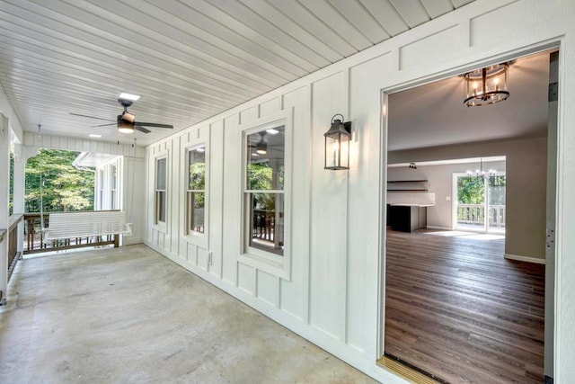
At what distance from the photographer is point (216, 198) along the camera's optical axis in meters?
3.94

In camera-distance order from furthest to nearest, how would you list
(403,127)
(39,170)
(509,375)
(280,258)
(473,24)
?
1. (39,170)
2. (403,127)
3. (280,258)
4. (509,375)
5. (473,24)

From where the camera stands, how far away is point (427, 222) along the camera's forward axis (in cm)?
1015

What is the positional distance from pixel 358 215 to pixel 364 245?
257 mm

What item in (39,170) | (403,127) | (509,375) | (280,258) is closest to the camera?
(509,375)

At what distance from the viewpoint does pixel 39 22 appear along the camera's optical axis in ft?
5.98

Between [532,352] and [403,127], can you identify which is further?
[403,127]

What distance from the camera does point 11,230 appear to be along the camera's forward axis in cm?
393

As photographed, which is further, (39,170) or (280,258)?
(39,170)

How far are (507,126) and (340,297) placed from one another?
4666mm

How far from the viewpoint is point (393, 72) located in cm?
198

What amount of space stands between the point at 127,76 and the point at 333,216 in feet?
8.37

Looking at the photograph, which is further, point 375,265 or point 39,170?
point 39,170

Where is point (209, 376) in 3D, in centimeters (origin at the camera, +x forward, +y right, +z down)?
(207, -62, 146)

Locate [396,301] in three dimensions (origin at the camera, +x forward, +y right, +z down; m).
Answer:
(3.37, 1.41, 1.42)

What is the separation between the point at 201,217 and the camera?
4.59 m

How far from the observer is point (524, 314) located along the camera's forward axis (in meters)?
3.01

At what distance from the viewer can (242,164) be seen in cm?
347

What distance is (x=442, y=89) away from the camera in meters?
3.09

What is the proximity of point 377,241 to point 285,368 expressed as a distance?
1.31m

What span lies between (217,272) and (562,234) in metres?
3.70

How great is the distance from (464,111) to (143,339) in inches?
198

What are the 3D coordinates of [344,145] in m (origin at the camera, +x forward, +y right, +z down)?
(2.28, 0.50, -0.41)
